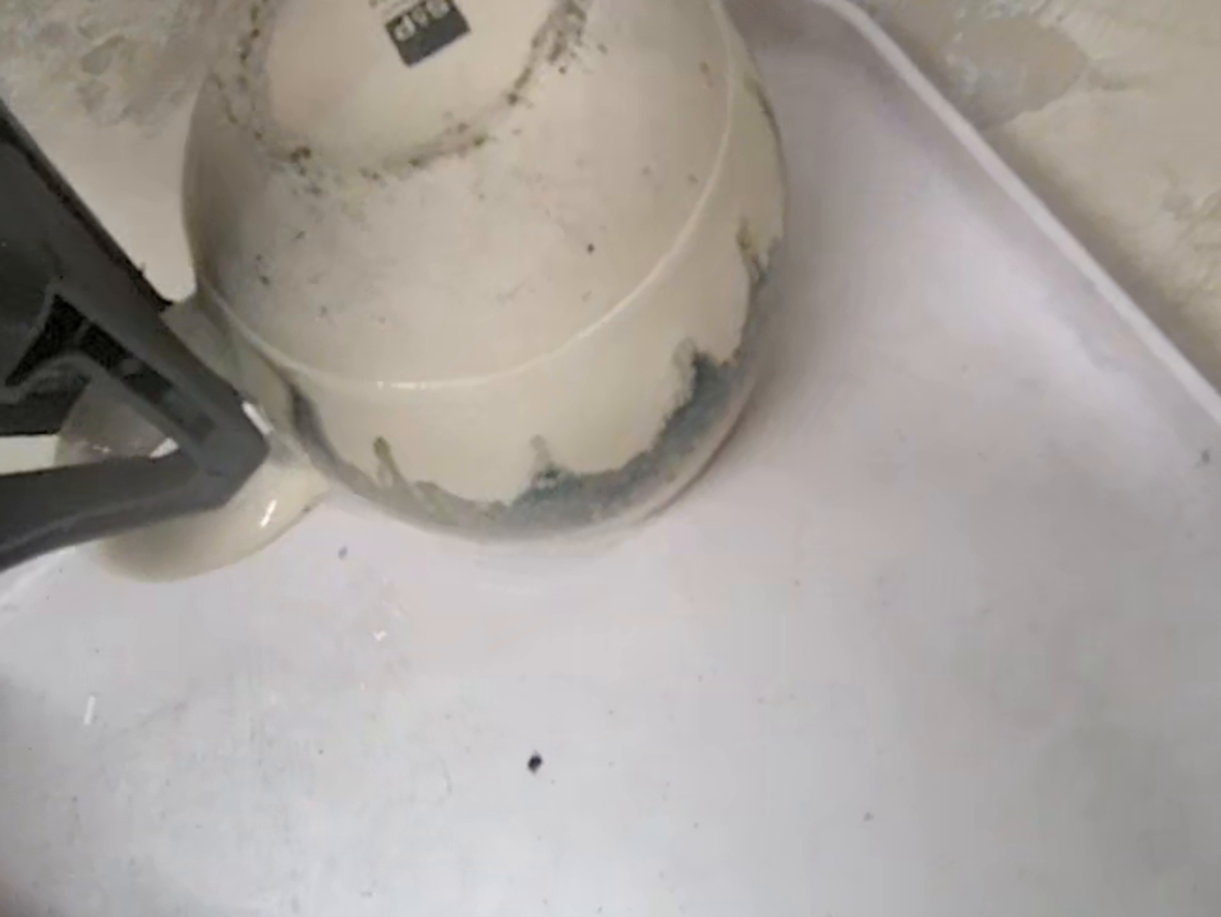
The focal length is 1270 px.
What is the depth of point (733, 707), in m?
0.226
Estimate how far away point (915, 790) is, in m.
0.209
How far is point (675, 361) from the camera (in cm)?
19.2
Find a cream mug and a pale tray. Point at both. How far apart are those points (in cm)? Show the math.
Cream mug: pixel (485, 209), depth ≈ 17.2 cm
Pale tray: pixel (893, 660), depth ≈ 21.8 cm
Offset across the image ≈ 9.5 cm
Depth offset = 21.8 - 17.2 = 4.6 cm
Distance = √(offset across the image² + depth offset²) = √(9.5² + 4.6²) = 10.6 cm
